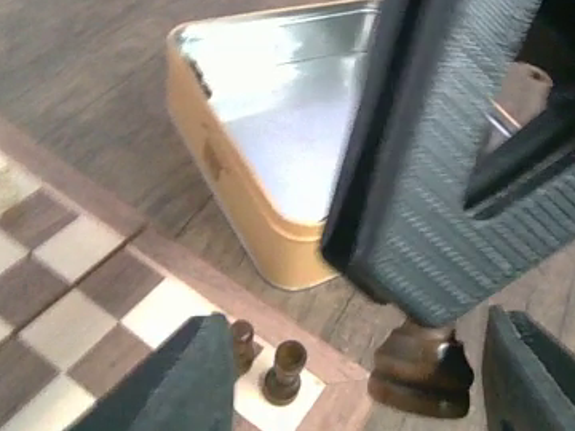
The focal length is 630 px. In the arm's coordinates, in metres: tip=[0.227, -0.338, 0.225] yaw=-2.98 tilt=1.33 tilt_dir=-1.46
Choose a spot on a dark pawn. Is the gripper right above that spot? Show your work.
Dark pawn: at (420, 377)
Where the gripper would land: (358, 351)
Gap right in the image ~ 0.008 m
Gap up in the image ~ -0.005 m
Image right, in the arm's axes = (cos(yaw), sin(yaw)) = (cos(-2.98), sin(-2.98)) = (-0.987, -0.161)
Image up, in the arm's axes = (-sin(yaw), cos(yaw)) = (0.161, -0.987)
Move = gap right * image right + gap up * image up = 0.008 * (-0.987, -0.161) + (-0.005) * (0.161, -0.987) = (-0.009, 0.004) m
Target = tip + move = (0.227, -0.338) + (-0.009, 0.004) = (0.218, -0.334) m
Distance to move = sqrt((-0.009)**2 + 0.004**2) = 0.010 m
Lined up (within 0.02 m)? 0.010 < 0.02, so yes
